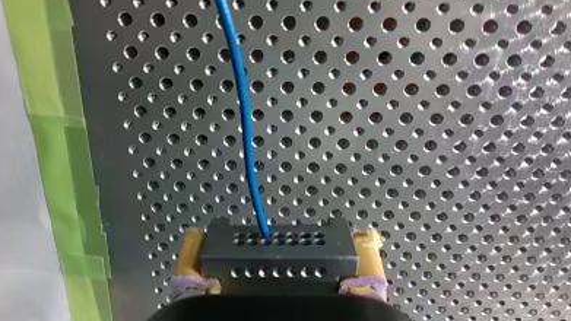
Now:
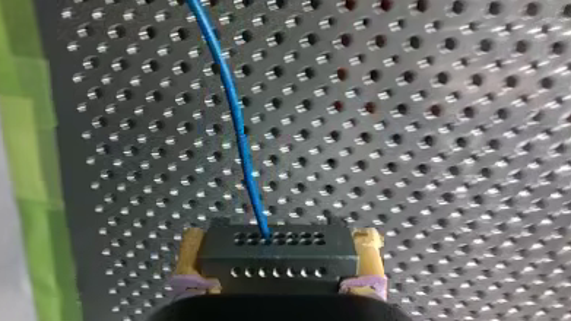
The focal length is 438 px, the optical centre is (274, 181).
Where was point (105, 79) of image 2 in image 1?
out of view
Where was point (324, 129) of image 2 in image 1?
[380, 17]
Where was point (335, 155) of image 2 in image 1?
[389, 48]
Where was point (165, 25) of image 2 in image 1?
out of view
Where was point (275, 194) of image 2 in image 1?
[321, 98]
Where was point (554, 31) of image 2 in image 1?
out of view
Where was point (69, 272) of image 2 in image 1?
[91, 199]
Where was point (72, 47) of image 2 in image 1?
out of view
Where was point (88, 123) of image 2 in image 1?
[112, 21]
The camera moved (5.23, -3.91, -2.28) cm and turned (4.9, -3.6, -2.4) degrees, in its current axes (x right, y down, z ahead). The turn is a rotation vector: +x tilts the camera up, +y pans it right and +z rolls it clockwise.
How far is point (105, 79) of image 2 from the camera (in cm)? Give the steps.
Match in image 1: out of view, so can't triangulate
Estimated depth ≈ 30.1 cm
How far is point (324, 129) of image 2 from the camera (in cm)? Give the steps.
Match in image 1: (380, 17)
Lens distortion: small
With the camera's turn undone = (380, 17) rotated by (-4.9, 3.6, 2.4) degrees = (412, 61)
Shift in x = 412 - 324 = 88 px
Pixels from centre = 412 - 274 = 138 px
Depth = (focal length · move right - pixels from centre · move ahead) / shift = (438 · 5.23 - 138 · (-2.28)) / 88 = (2290.74 - (-314.64)) / 88 = 2605.38 / 88 = 29.6 cm
